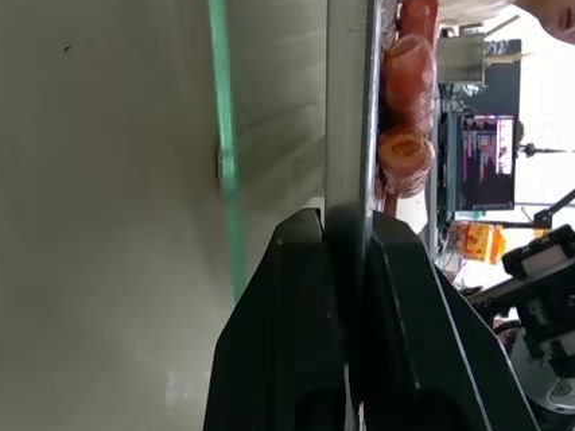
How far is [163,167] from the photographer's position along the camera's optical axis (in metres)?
0.148

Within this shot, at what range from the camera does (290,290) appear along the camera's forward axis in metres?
0.068

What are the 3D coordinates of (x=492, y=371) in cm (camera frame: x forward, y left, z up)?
(6.5, -2.5, -1.9)

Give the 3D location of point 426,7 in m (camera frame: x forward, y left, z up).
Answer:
(0.157, -0.043, 0.064)

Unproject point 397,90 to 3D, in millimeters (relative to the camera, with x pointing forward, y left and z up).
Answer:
(142, -30, 34)

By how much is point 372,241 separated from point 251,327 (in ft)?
0.071

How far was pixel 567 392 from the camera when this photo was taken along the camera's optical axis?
0.222 metres

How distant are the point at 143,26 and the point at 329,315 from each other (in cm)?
10.3

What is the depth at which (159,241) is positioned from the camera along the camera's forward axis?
0.151 meters

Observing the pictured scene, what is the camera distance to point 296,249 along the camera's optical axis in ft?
0.243

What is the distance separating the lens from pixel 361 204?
75mm

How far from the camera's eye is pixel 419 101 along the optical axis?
0.472 ft

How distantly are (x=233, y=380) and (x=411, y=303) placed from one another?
0.023 meters

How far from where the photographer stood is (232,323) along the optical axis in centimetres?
6.9

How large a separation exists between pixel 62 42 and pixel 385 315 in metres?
0.092

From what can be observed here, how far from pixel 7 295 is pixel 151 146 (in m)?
0.055

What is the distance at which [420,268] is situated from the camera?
0.071 metres
